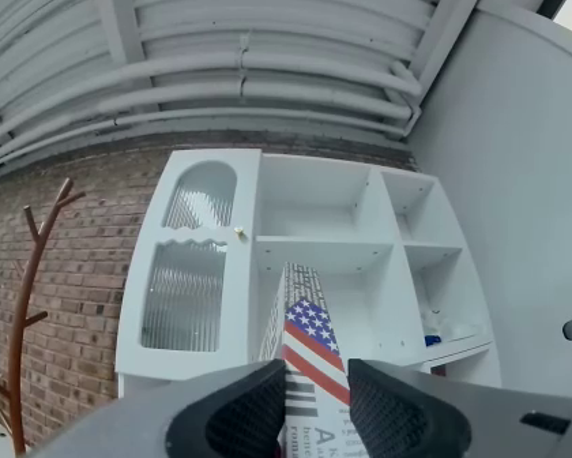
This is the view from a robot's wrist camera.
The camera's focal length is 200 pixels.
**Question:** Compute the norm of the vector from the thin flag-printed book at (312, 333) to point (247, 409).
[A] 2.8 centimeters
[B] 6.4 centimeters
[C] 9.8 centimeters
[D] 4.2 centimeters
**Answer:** [B] 6.4 centimeters

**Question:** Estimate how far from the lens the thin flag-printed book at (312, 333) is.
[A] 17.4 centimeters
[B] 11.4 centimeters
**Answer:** [B] 11.4 centimeters

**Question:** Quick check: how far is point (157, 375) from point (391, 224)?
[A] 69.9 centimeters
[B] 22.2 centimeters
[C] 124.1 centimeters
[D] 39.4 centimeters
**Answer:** [A] 69.9 centimeters

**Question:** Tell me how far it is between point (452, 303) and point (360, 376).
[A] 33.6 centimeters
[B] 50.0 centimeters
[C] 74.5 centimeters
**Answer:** [C] 74.5 centimeters

